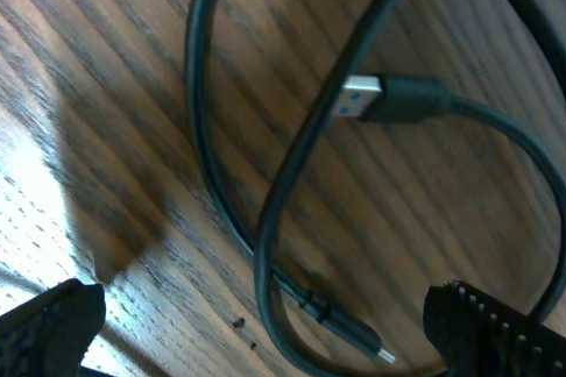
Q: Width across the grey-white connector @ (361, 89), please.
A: about 1.0 cm
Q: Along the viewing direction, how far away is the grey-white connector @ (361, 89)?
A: about 10.0 cm
